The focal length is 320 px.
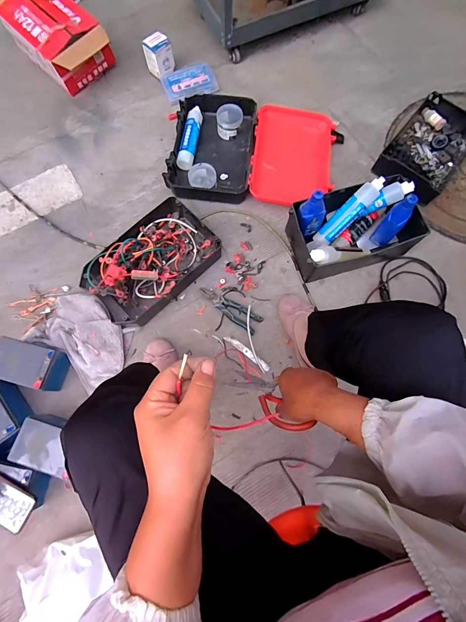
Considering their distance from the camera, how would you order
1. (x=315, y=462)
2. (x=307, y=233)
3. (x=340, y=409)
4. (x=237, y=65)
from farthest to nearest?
(x=237, y=65), (x=307, y=233), (x=315, y=462), (x=340, y=409)

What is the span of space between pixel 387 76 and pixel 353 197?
0.630m

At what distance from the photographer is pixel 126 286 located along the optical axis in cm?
84.9

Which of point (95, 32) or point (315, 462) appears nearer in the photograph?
point (315, 462)

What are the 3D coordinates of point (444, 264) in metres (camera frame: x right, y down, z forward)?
(0.621, -0.137, 0.933)

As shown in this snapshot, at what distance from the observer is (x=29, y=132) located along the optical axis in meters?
1.070

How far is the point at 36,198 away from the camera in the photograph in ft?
3.248

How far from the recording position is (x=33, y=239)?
94.9 centimetres

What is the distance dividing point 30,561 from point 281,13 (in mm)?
1714

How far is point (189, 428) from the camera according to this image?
26.3 cm

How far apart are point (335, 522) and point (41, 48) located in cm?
146.6

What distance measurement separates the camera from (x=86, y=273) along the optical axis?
83.4 centimetres

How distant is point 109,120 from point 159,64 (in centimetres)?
25.1

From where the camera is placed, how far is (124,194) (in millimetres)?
1006

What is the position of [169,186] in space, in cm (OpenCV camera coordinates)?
(-19.2, -37.5, 96.2)

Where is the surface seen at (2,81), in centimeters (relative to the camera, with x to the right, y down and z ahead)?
(-81.2, -80.6, 111.9)

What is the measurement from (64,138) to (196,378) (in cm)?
113.7

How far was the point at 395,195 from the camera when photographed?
842mm

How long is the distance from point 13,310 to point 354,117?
4.025 ft

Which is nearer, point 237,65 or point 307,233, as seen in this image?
point 307,233

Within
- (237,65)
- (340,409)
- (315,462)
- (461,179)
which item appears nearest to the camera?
(340,409)

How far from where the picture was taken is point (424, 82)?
3.699 feet

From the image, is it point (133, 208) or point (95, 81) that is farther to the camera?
point (95, 81)
